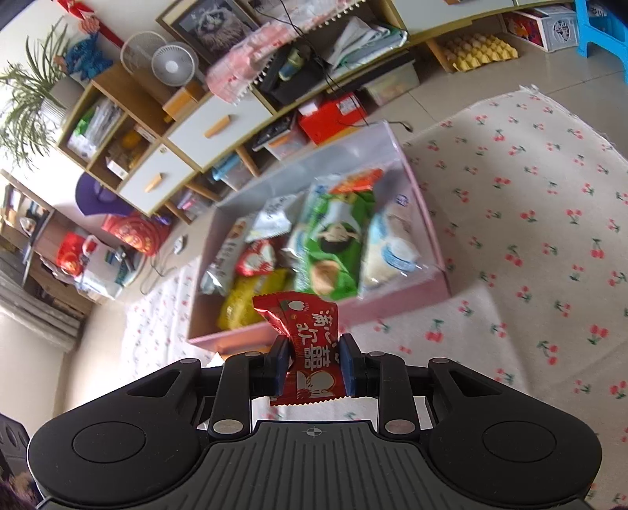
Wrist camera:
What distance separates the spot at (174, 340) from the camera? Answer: 36.7 cm
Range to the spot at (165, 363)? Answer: 35.8 cm
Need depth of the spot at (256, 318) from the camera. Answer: 27.4 cm
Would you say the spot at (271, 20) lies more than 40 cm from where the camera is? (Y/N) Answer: Y
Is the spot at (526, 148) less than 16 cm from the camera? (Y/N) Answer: N
